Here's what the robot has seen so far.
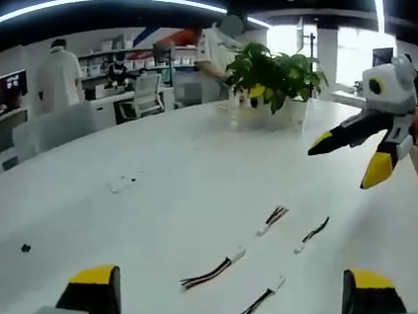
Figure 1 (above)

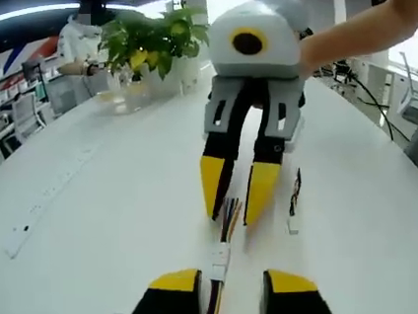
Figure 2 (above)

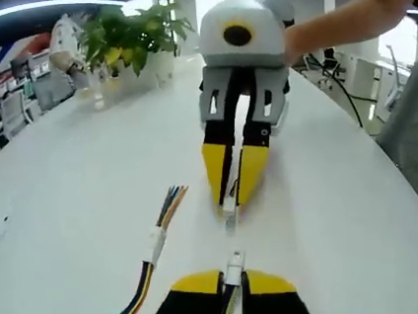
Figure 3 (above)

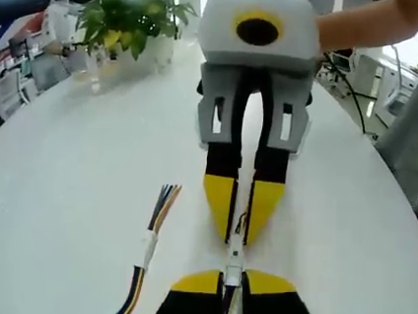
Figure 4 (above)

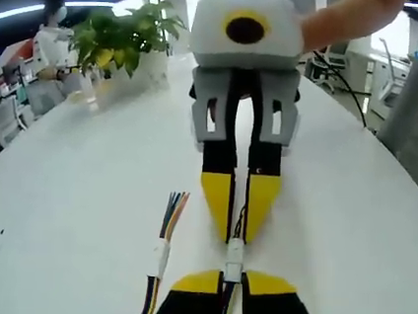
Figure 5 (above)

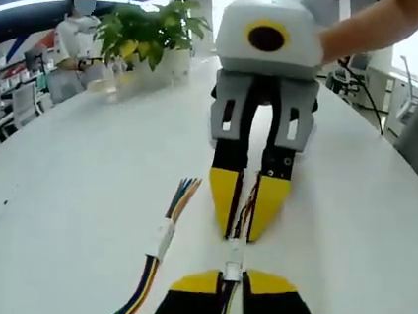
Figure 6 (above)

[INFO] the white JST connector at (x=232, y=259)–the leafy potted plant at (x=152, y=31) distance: 24.2 in.
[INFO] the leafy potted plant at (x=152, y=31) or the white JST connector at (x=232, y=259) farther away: The leafy potted plant.
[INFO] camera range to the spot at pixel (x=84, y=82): 47.6 in.
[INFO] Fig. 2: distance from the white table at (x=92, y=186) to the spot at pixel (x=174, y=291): 9.8 in.
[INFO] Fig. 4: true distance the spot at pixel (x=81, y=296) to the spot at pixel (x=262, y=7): 9.1 in.
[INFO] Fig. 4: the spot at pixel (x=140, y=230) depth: 6.8 in.
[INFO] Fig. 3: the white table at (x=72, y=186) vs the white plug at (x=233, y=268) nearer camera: The white plug.
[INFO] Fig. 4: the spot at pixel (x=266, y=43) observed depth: 4.1 in.
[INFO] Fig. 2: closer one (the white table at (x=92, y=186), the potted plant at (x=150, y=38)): The white table.
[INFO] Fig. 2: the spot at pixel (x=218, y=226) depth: 7.3 in.
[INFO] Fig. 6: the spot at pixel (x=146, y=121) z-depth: 14.5 in.
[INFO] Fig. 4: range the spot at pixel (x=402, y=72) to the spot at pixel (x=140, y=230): 92.5 in.
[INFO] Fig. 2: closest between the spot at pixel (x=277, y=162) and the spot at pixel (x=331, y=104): The spot at pixel (x=277, y=162).
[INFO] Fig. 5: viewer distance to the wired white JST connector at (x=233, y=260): 4.7 in.
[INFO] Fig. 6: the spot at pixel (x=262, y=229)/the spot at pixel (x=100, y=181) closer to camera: The spot at pixel (x=262, y=229).
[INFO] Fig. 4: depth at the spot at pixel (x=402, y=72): 48.3 in.
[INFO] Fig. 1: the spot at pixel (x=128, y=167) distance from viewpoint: 19.9 in.
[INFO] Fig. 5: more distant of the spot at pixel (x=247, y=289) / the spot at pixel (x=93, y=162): The spot at pixel (x=93, y=162).
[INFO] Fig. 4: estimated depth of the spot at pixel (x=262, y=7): 3.3 in.
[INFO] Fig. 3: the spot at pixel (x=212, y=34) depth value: 6.0 in.
